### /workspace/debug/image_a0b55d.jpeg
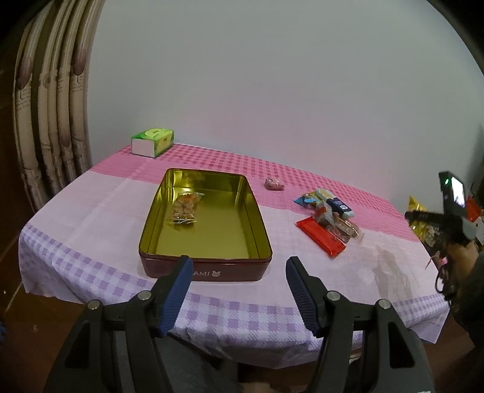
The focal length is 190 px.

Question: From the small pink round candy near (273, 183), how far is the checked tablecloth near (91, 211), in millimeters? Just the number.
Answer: 446

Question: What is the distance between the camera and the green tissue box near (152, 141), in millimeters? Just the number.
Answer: 492

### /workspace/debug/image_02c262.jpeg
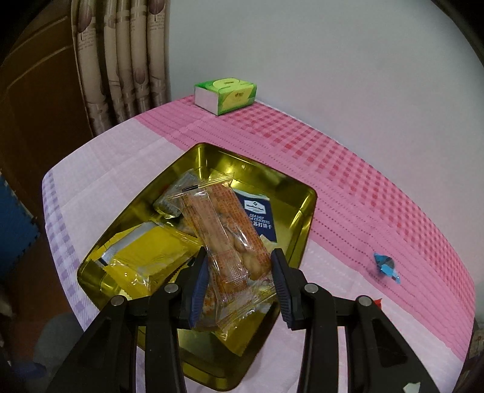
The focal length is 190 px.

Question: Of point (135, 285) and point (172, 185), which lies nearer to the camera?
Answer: point (135, 285)

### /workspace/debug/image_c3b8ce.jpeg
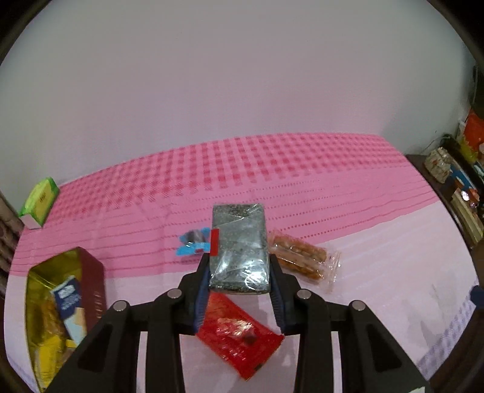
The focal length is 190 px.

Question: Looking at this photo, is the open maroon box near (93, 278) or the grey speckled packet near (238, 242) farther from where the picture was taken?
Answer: open maroon box

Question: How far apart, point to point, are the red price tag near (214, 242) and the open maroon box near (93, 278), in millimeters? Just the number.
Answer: 200

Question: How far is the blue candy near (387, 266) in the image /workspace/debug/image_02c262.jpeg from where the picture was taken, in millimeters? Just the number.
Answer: 191

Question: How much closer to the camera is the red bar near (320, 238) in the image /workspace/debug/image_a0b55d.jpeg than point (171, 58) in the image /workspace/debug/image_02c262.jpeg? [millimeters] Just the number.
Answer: 236

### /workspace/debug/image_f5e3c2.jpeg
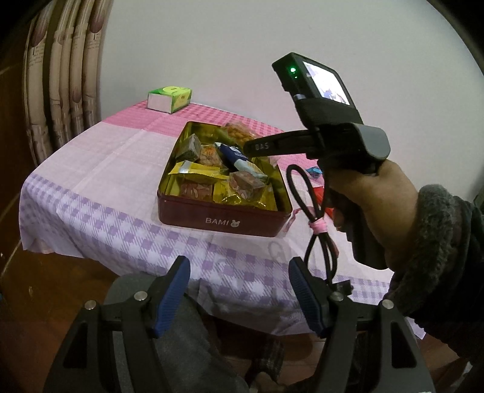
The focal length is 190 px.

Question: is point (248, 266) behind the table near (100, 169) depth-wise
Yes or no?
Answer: No.

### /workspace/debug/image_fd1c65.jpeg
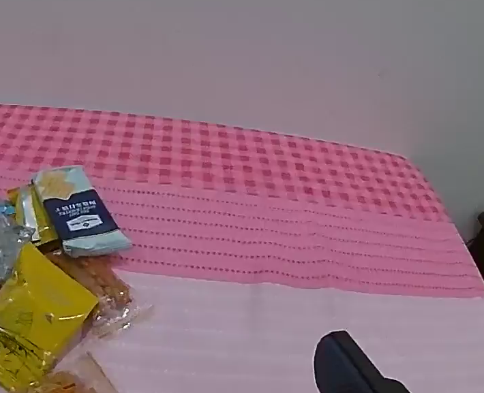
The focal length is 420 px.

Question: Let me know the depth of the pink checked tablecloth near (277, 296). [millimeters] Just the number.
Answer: 384

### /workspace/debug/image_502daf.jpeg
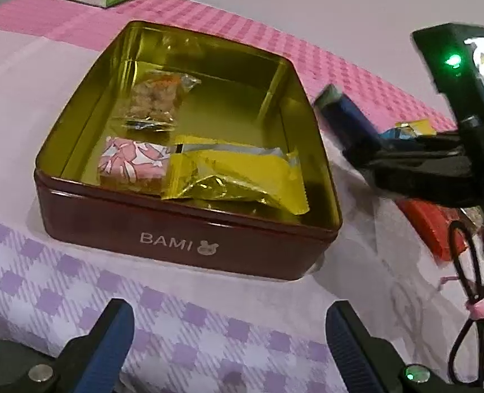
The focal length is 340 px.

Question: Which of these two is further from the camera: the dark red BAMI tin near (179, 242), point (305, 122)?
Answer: point (305, 122)

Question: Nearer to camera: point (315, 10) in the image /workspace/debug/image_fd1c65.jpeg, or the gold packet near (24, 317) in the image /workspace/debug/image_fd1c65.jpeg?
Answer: gold packet near (24, 317) in the image /workspace/debug/image_fd1c65.jpeg

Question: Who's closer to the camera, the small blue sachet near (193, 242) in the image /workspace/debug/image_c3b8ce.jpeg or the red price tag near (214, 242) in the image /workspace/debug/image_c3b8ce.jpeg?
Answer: red price tag

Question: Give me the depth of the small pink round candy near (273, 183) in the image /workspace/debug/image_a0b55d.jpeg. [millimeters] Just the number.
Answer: 490

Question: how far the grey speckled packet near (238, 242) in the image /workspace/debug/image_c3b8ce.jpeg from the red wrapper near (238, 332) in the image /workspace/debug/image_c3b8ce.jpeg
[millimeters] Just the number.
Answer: 113

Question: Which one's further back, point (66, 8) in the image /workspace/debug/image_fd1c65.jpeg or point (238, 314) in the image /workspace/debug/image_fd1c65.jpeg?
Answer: point (66, 8) in the image /workspace/debug/image_fd1c65.jpeg

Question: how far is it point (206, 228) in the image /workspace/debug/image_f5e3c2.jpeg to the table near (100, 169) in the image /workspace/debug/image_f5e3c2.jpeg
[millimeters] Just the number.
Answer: 227

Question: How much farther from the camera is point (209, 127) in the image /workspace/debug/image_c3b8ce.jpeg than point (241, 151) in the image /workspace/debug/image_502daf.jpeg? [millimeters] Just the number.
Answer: 127

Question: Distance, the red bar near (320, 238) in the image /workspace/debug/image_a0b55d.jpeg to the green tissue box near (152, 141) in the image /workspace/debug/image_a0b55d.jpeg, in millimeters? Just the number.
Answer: 520

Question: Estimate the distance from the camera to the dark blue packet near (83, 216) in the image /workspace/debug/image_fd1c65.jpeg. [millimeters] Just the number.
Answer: 352

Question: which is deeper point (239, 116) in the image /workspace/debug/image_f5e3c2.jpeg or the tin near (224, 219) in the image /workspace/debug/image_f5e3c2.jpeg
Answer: point (239, 116) in the image /workspace/debug/image_f5e3c2.jpeg

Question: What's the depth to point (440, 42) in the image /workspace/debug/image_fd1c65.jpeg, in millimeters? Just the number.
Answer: 572

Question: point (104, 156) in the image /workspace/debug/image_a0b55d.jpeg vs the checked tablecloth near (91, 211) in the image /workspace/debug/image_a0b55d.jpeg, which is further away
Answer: point (104, 156) in the image /workspace/debug/image_a0b55d.jpeg

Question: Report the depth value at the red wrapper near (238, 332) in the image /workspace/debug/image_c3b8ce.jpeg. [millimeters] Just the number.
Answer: 156

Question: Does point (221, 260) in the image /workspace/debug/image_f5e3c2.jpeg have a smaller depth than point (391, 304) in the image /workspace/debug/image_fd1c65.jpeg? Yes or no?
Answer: Yes.

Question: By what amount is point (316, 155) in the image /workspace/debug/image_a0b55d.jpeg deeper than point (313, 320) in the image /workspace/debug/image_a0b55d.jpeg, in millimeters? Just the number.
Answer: 576

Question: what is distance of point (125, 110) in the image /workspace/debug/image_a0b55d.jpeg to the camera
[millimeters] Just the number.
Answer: 588

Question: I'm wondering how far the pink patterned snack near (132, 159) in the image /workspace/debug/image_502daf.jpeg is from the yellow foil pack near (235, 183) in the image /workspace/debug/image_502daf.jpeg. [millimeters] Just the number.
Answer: 70

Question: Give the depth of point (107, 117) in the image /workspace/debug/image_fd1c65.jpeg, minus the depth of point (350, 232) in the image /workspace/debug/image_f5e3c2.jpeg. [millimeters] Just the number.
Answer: 405

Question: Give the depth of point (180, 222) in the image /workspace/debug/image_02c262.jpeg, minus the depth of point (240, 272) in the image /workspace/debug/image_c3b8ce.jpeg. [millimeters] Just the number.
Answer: 104

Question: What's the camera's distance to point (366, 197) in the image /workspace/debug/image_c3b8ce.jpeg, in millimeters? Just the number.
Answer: 280

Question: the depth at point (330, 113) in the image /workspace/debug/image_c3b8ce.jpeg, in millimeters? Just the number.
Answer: 399

